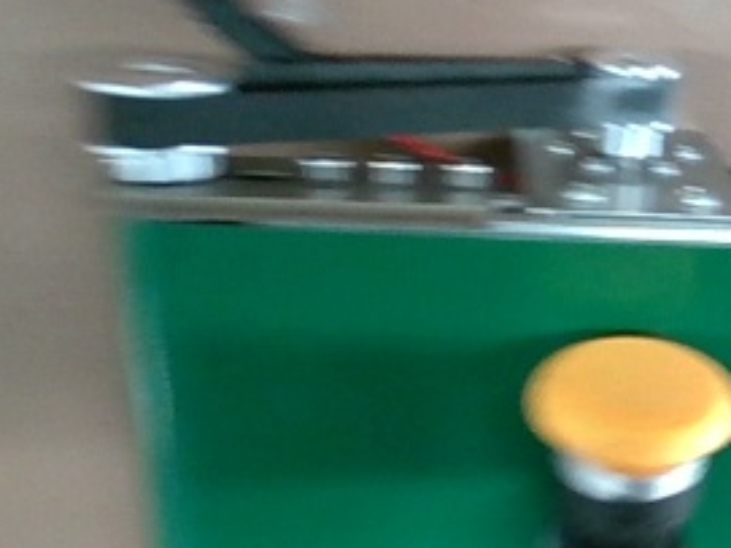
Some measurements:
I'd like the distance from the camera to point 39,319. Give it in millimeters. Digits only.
308

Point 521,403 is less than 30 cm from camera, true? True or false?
True

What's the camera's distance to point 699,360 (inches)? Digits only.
8.5

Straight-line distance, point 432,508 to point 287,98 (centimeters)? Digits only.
9.8

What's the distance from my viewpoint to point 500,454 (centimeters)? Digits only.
23.2

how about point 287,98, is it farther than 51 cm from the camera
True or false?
False

